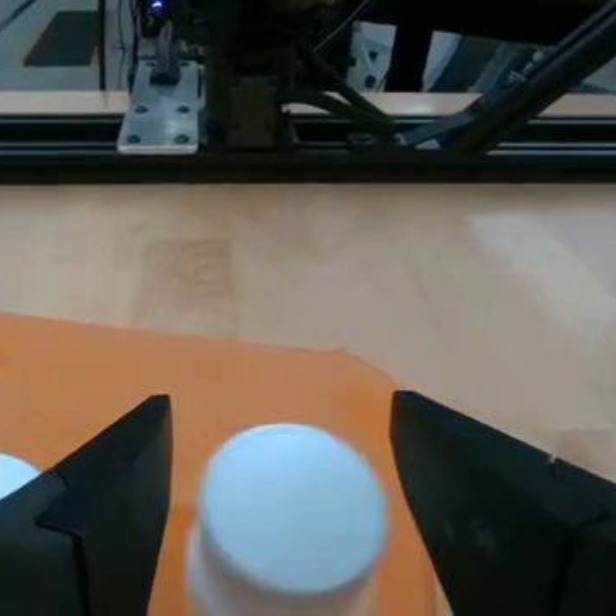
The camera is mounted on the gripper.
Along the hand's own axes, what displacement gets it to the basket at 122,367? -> 5.4 cm to the left / 4.4 cm down / 11.2 cm forward.
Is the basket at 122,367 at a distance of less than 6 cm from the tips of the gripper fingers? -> No.
